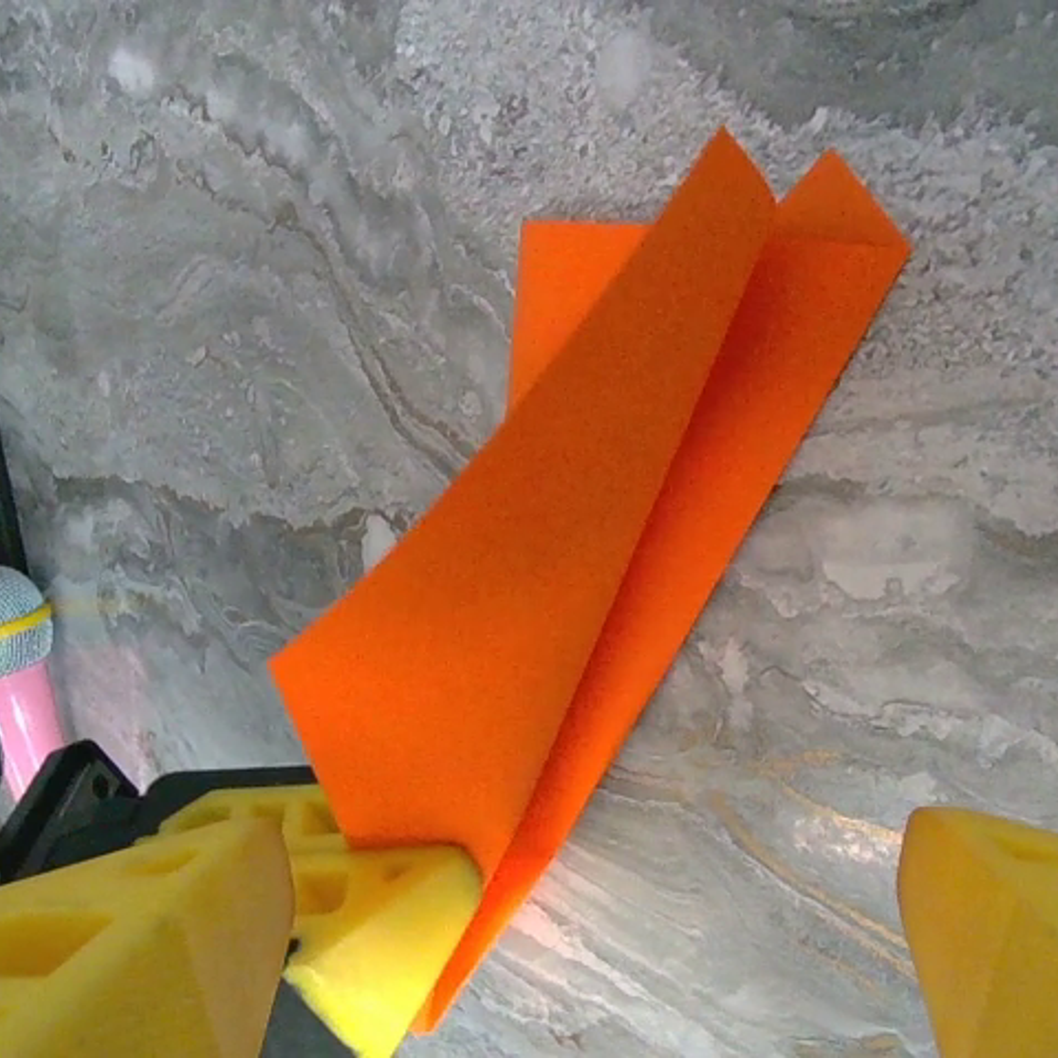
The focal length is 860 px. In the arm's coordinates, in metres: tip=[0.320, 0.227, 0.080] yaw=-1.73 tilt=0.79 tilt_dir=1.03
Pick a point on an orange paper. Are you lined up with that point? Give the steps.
Orange paper: at (468, 693)
Going straight down, the gripper lands at: (862, 695)
Offset right in the picture: about -0.054 m
Offset up in the picture: about -0.003 m
Picture right, in the arm's axes = (cos(yaw), sin(yaw)) = (cos(-1.73), sin(-1.73)) = (-0.159, -0.987)
Picture up, in the arm's axes = (-sin(yaw), cos(yaw)) = (0.987, -0.159)
Move = offset right * picture right + offset up * picture up = -0.054 * (-0.159, -0.987) + (-0.003) * (0.987, -0.159) = (0.006, 0.054) m
Goal = tip + move = (0.320, 0.227) + (0.006, 0.054) = (0.326, 0.281) m
Length of the move = sqrt(0.006^2 + 0.054^2) = 0.054 m
Lined up (within 0.02 m)? 0.054 >= 0.02, so no
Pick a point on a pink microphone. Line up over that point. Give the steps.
Pink microphone: at (3, 611)
Going straight down, the gripper lands at: (862, 695)
Offset right in the picture: about -0.401 m
Offset up in the picture: about -0.049 m (measured parallel to the ground, though from here the point appears above the landing spot)
Picture right, in the arm's axes = (cos(yaw), sin(yaw)) = (cos(-1.73), sin(-1.73)) = (-0.159, -0.987)
Picture up, in the arm's axes = (-sin(yaw), cos(yaw)) = (0.987, -0.159)
Move = offset right * picture right + offset up * picture up = -0.401 * (-0.159, -0.987) + (-0.049) * (0.987, -0.159) = (0.015, 0.404) m
Goal = tip + move = (0.320, 0.227) + (0.015, 0.404) = (0.335, 0.631) m
Length of the move = sqrt(0.015^2 + 0.404^2) = 0.404 m
Lined up to begin with (within 0.02 m)? 0.404 >= 0.02, so no
